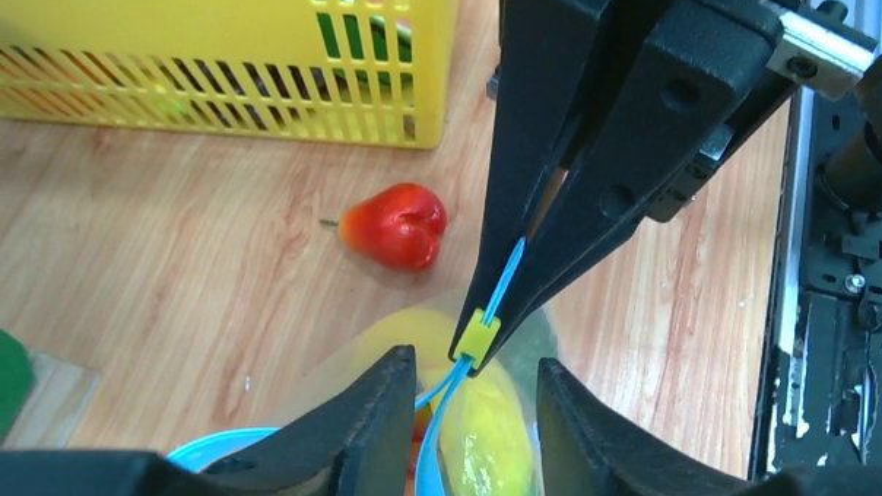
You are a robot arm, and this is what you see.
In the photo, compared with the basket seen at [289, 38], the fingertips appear lower.
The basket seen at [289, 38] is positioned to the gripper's left.
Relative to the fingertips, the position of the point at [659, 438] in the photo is lower.
